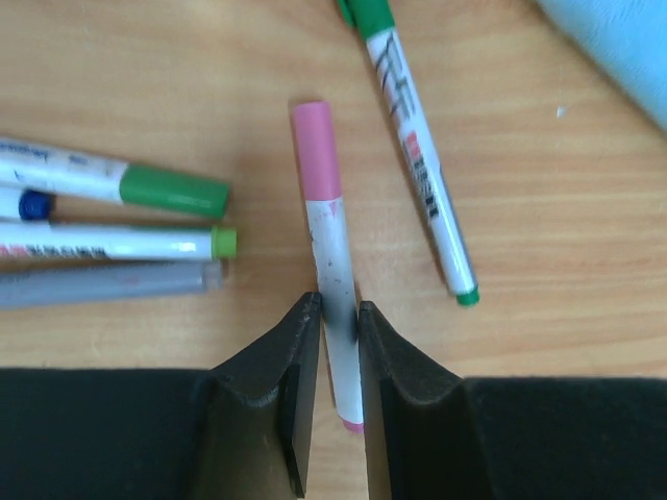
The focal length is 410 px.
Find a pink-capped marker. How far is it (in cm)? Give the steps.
Pixel: (331, 260)
Edges: (316, 270), (351, 265)
Span in the image = √((351 - 316)² + (270 - 265)²) = 35 px
True span ≈ 1.2 cm
Distance = focal length · true span / span in the image = 410 · 1.2 / 35 = 14.1 cm
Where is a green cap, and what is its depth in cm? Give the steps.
Pixel: (172, 192)
Edges: (121, 180), (226, 201)
Span in the image = √((226 - 121)² + (201 - 180)²) = 107 px
True span ≈ 3.1 cm
Distance = focal length · true span / span in the image = 410 · 3.1 / 107 = 11.9 cm
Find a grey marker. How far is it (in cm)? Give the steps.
Pixel: (104, 283)
Edges: (110, 265), (113, 299)
Span in the image = √((113 - 110)² + (299 - 265)²) = 34 px
True span ≈ 1.1 cm
Distance = focal length · true span / span in the image = 410 · 1.1 / 34 = 13.3 cm
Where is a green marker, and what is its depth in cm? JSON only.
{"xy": [422, 176], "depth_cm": 13.7}
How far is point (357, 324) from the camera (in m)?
0.15
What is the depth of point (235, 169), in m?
0.13
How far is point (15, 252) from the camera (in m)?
0.12
